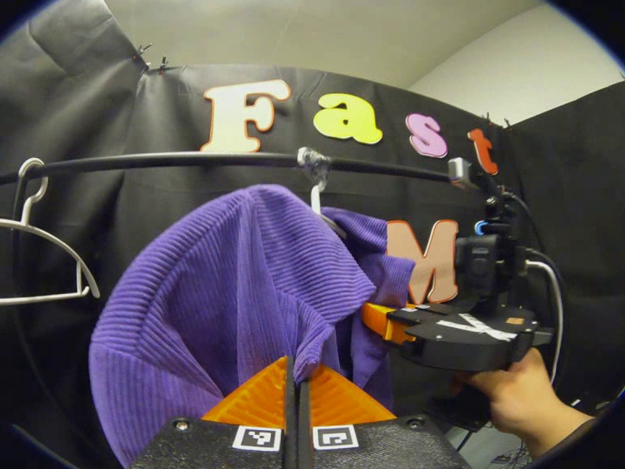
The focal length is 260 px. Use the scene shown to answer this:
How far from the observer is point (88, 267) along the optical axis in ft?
1.342

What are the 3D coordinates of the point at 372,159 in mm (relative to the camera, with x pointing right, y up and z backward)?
(182, 251, -730)

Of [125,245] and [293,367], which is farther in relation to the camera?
[125,245]

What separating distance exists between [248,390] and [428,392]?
87.9 centimetres

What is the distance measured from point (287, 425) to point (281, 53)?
214.8cm

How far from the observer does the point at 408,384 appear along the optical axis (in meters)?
0.642

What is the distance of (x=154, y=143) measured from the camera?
23.17 inches

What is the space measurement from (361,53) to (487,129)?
1218 millimetres

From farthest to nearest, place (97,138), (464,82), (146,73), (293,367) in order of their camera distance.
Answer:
(464,82) > (146,73) > (97,138) > (293,367)

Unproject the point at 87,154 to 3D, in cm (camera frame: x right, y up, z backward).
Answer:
(-49.9, 20.7, -38.6)

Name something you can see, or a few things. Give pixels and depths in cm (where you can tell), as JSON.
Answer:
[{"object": "black rail", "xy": [169, 159], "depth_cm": 23.0}, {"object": "purple corduroy shirt", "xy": [234, 281]}]

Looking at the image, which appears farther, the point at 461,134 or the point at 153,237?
the point at 461,134

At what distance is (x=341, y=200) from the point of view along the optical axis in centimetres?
67.4

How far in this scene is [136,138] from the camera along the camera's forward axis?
0.562 meters

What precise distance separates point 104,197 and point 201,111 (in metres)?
0.410

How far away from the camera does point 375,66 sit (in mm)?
1641

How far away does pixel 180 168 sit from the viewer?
605 mm

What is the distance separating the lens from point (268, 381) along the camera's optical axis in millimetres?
102
